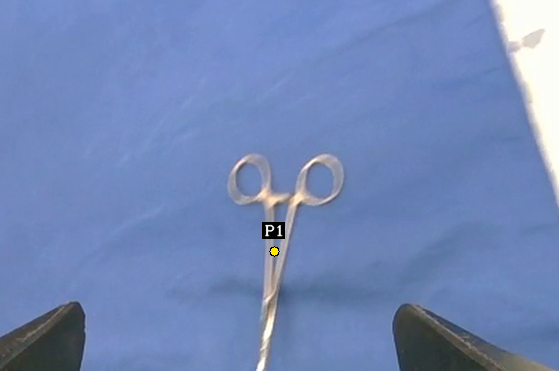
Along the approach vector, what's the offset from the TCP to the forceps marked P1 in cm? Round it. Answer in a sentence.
That'd be 12 centimetres.
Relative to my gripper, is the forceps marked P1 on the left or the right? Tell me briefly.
From what I can see, right.
